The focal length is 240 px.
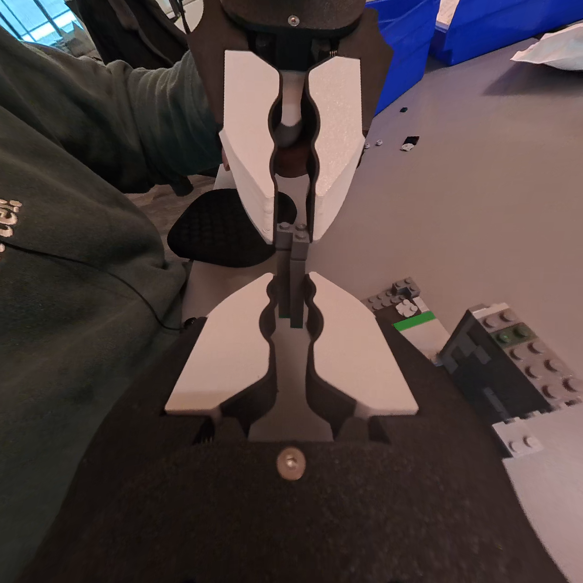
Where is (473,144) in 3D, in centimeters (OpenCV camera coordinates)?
(22.3, -18.0, 30.0)

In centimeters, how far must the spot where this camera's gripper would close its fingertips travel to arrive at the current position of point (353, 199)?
20.6

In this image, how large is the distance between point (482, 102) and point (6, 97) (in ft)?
1.771

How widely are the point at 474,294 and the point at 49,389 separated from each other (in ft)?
0.978

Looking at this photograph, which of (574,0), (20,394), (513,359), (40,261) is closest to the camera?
(513,359)

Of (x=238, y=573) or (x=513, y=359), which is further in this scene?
(x=513, y=359)

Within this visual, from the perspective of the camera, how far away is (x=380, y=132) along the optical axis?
373mm

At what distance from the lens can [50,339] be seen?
15.4cm

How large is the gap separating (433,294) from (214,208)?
0.296 metres

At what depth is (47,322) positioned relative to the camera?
6.15 inches

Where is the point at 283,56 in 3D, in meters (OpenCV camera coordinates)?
(-0.004, -0.124, 0.130)

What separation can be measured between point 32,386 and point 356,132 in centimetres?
21.9

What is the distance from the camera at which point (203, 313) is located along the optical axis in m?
0.267

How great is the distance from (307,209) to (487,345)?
10.8 cm

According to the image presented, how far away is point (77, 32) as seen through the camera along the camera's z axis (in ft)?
13.710

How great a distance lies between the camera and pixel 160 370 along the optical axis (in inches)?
2.90

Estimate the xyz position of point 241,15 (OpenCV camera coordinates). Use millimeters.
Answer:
(-24, -130, 115)

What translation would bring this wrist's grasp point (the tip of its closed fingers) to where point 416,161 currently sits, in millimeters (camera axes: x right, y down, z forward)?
(159, -157, 167)

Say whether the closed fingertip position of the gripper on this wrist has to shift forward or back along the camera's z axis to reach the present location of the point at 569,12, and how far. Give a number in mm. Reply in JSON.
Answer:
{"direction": "forward", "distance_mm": 241}

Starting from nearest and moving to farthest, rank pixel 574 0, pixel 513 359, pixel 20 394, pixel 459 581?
pixel 459 581, pixel 513 359, pixel 20 394, pixel 574 0

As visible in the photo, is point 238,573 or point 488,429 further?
point 488,429

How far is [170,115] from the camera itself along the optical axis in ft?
0.866

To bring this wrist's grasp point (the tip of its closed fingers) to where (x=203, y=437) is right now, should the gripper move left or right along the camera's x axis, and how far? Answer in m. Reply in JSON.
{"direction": "left", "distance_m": 0.022}

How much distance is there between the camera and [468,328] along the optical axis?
0.416ft

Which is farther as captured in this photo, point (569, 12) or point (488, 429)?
point (569, 12)

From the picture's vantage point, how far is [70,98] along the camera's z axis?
0.823 feet

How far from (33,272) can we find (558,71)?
2.068ft
